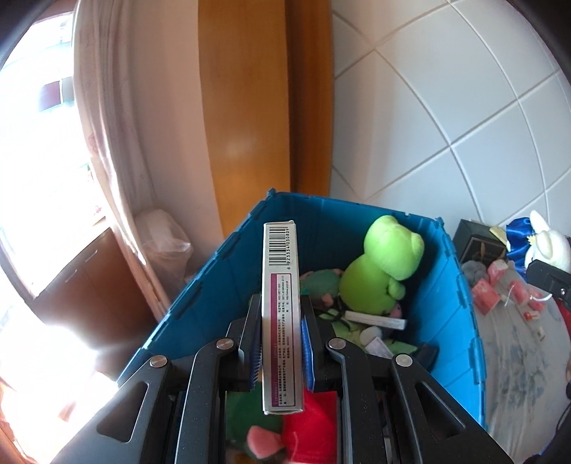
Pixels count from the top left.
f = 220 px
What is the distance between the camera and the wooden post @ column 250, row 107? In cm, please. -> roughly 58.0 cm
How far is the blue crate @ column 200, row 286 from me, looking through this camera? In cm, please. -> roughly 27.8 cm
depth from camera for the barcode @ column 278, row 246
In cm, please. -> roughly 12.6 cm
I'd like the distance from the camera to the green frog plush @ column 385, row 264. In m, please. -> roughly 0.378 m
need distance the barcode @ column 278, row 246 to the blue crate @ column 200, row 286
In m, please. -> roughly 0.195 m
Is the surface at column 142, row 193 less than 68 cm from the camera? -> no
